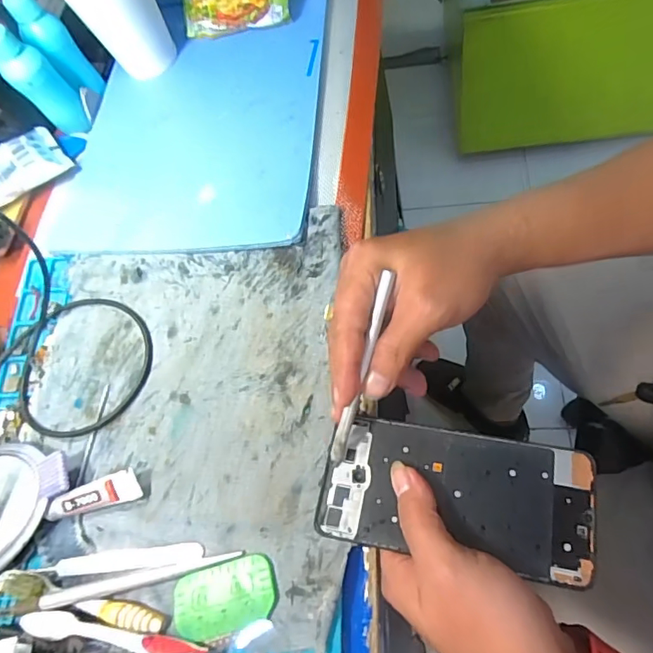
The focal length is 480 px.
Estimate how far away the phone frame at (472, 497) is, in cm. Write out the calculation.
Opposite edges: (324, 474), (595, 524)
Actual span ≈ 16.0 cm
Span in pixels = √((595 − 324)² + (524 − 474)²) = 276 px
Distance = focal length × actual span / span in pixels = 480 × 16.0 / 276 = 27.8 cm
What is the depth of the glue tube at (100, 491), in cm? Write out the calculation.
Opposite edges: (45, 515), (144, 491)
Actual span ≈ 6.3 cm
Span in pixels = √((144 − 45)² + (515 − 491)²) = 102 px
Distance = focal length × actual span / span in pixels = 480 × 6.3 / 102 = 29.6 cm
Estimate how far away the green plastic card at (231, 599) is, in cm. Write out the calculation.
Opposite edges: (171, 622), (277, 581)
Actual span ≈ 6.4 cm
Span in pixels = √((277 − 171)² + (622 − 581)²) = 114 px
Distance = focal length × actual span / span in pixels = 480 × 6.4 / 114 = 26.9 cm
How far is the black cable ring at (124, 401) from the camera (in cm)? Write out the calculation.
Opposite edges: (83, 298), (83, 439)
Actual span ≈ 10.0 cm
Span in pixels = 439 − 298 = 141 px
Distance = focal length × actual span / span in pixels = 480 × 10.0 / 141 = 34.0 cm
